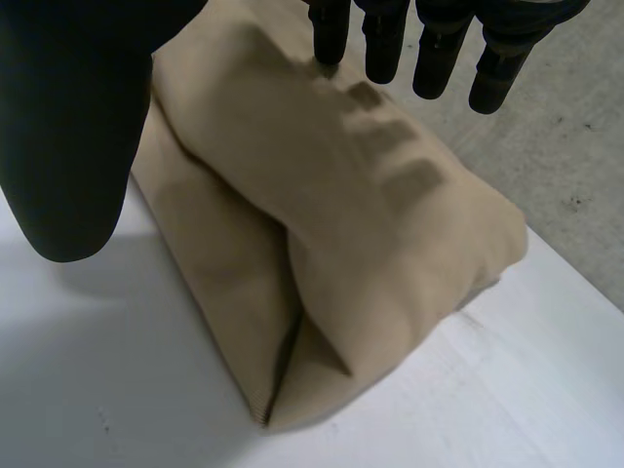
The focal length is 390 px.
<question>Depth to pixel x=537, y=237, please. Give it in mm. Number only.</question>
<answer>628</answer>
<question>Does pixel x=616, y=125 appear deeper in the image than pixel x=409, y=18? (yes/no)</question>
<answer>no</answer>
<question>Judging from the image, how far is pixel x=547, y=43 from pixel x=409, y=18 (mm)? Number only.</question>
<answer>261</answer>
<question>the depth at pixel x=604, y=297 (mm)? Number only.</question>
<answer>578</answer>
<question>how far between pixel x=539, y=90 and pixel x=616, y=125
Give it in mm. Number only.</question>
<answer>124</answer>
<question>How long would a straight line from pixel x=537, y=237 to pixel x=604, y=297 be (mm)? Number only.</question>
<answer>127</answer>
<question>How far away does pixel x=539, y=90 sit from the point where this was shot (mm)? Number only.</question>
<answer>629</answer>
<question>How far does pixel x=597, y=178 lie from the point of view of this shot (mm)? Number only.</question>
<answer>589</answer>
